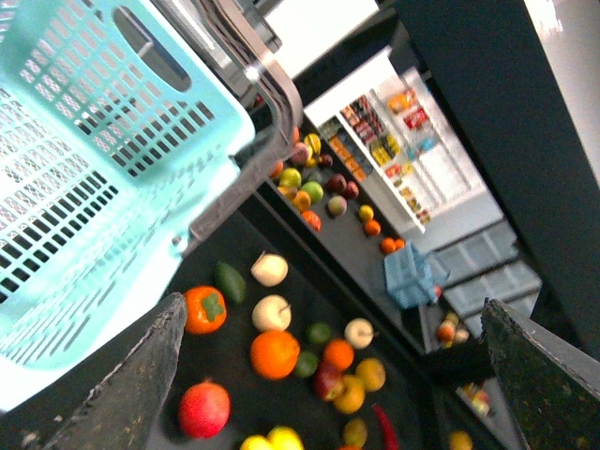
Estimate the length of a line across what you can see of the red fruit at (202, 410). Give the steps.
True size ≈ 7.5 cm
Edge pixels: (179, 410), (230, 410)
Size in pixels = 230 - 179 = 51 px
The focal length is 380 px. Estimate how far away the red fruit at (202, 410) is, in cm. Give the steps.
Distance from the camera = focal length · true size / size in pixels = 380 · 7.5 / 51 = 55.9 cm
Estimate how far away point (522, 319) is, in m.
0.086
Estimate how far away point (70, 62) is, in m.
0.409
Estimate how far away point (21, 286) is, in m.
0.349
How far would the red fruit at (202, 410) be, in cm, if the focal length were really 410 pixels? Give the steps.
Distance from the camera = focal length · true size / size in pixels = 410 · 7.5 / 51 = 60.3 cm
